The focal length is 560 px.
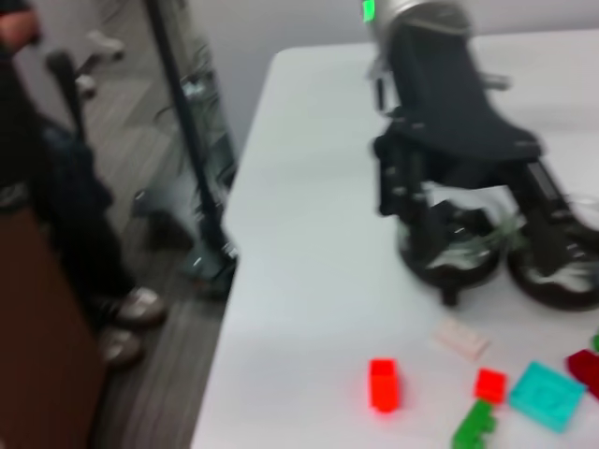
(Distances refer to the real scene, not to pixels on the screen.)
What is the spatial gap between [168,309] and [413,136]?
1.24 metres

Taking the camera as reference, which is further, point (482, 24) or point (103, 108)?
point (103, 108)

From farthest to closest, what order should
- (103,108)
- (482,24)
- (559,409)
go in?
(103,108) > (482,24) > (559,409)

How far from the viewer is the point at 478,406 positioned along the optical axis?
31.4 cm

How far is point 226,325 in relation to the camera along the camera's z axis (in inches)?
15.50

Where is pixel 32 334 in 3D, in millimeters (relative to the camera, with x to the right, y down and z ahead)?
(-474, 185, 994)

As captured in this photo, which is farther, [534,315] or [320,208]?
[320,208]

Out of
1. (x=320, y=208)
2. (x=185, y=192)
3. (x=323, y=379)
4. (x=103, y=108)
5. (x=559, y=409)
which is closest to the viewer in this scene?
(x=559, y=409)

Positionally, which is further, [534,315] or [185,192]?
[185,192]

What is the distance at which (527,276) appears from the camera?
1.224 feet

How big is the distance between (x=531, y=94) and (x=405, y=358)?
1.197ft

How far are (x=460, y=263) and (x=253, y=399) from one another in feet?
0.53

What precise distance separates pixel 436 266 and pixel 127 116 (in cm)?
212.6

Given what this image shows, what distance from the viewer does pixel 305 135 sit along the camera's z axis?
22.90 inches

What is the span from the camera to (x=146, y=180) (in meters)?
1.91

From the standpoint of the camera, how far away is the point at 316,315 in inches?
15.33

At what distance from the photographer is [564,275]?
0.36 m

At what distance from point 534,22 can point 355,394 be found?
589 mm

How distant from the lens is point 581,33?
69.0 cm

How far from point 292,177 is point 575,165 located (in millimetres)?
244

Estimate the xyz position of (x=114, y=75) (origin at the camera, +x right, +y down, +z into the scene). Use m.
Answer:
(-0.877, -0.704, 2.630)

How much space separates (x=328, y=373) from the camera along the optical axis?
0.35 meters

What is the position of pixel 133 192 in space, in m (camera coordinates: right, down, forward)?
(-0.564, -0.118, 1.867)
